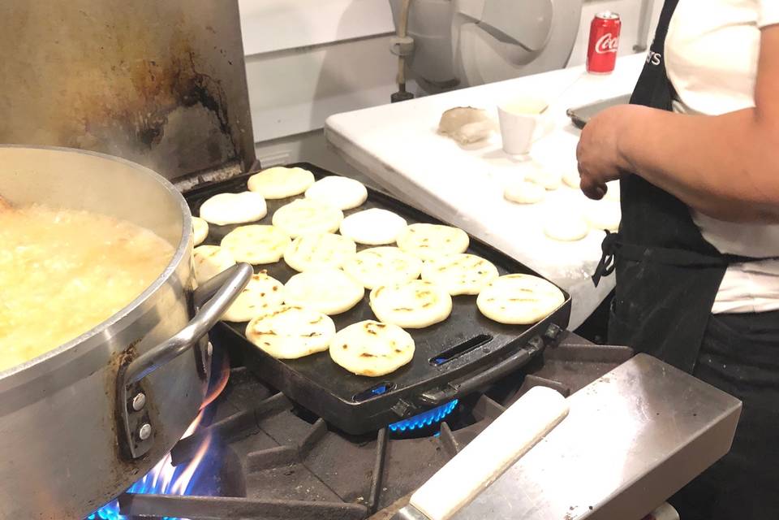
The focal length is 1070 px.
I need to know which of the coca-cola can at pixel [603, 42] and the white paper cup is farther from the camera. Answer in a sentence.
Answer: Of the coca-cola can at pixel [603, 42] and the white paper cup, the one with the larger depth is the coca-cola can.
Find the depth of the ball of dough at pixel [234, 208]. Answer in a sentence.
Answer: The camera sees the ball of dough at pixel [234, 208] at a depth of 4.8 feet.
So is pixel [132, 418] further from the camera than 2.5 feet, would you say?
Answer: Yes
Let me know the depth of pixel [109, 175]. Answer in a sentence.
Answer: Pixel [109, 175] is at a depth of 3.7 feet.
